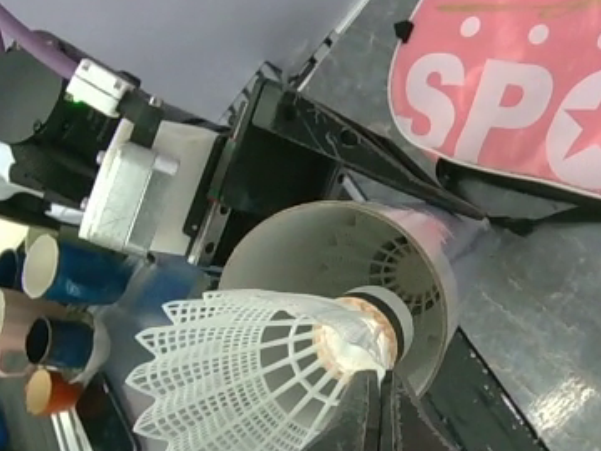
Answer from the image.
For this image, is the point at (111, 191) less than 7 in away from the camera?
No.
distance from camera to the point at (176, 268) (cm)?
Approximately 89.0 cm.
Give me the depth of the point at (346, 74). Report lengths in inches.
Estimated at 30.2 in.
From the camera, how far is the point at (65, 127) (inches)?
Somewhere near 12.9 in.
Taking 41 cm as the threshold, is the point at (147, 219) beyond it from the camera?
No.
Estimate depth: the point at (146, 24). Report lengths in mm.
About 775 mm.
